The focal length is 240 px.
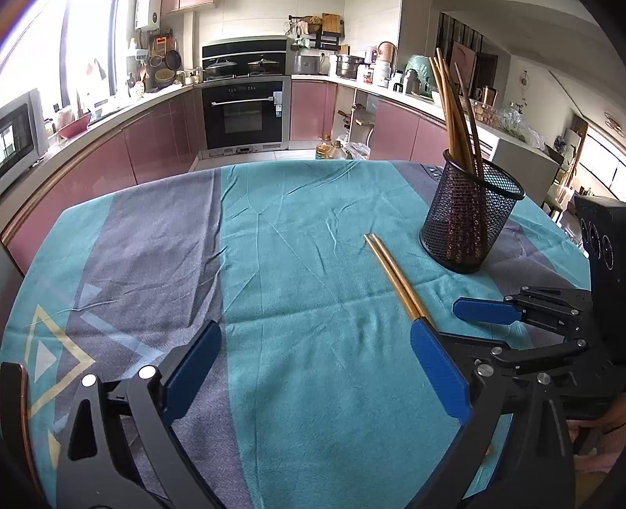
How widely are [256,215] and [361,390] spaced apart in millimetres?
196

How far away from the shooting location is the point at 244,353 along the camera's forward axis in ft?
0.472

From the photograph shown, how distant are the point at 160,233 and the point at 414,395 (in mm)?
269

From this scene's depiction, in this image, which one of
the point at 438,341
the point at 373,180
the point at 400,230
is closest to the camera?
the point at 438,341

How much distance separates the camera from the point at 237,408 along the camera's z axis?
116 mm

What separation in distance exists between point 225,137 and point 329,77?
1.120 metres

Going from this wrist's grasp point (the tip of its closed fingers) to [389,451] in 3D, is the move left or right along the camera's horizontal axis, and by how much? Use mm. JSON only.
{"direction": "right", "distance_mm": 44}

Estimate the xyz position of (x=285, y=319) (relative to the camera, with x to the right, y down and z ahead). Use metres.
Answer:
(-0.021, 0.047, 0.166)

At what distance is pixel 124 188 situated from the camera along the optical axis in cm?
71.8

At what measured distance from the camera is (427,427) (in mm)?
110

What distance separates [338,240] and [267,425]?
17.1cm

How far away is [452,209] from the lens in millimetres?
190

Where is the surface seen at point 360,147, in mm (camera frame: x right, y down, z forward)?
(317, -732, 1548)

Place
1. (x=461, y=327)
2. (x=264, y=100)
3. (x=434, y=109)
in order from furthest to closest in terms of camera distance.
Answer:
(x=264, y=100) → (x=434, y=109) → (x=461, y=327)

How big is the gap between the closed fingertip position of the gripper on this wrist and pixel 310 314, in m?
0.041

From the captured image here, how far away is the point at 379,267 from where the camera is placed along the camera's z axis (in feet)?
0.686

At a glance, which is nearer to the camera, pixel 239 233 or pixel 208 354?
pixel 208 354

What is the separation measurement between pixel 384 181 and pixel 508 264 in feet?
0.670

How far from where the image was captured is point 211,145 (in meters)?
2.021

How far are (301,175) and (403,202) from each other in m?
0.138

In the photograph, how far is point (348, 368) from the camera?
14.3cm

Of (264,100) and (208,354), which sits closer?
(208,354)

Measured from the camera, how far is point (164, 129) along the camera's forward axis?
3.655ft

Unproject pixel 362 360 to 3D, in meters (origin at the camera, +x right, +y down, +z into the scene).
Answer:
(0.031, 0.071, 0.147)

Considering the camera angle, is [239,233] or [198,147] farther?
[198,147]

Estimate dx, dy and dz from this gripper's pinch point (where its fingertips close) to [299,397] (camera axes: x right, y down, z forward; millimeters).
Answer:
(-9, 52, -5)

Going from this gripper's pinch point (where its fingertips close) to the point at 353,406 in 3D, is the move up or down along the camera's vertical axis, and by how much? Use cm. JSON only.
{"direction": "down", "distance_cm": 5.8}
